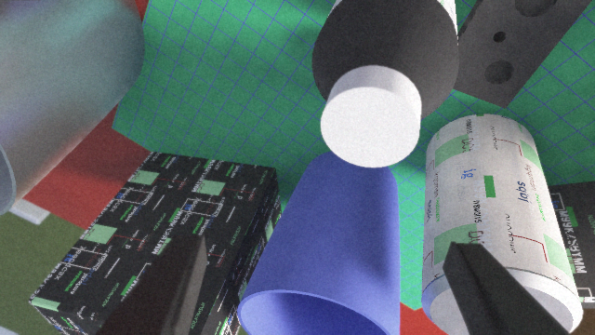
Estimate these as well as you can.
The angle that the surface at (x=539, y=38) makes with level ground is 0°.
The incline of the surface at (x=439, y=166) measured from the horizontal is 90°.
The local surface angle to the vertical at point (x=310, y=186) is 5°.
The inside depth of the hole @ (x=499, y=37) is 0.6 cm.
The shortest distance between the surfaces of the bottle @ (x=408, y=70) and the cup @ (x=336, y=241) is 8.1 cm.
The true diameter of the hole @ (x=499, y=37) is 0.6 cm.
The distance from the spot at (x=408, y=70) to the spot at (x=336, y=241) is 12.3 cm.
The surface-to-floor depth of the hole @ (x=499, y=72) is 0.4 cm.
